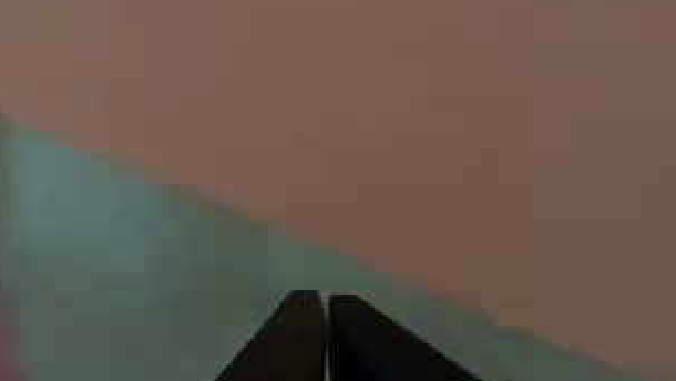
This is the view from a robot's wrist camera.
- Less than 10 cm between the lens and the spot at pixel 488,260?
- No
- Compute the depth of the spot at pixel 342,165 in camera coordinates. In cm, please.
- That's 13.2 cm.
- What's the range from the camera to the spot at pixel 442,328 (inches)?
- The camera is 5.2 in from the spot at pixel 442,328.
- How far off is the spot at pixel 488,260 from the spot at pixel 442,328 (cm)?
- 1.5 cm or so.
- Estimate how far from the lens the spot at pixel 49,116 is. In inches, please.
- 4.9 in from the camera.
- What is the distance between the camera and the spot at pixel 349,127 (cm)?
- It's roughly 13.2 cm from the lens.
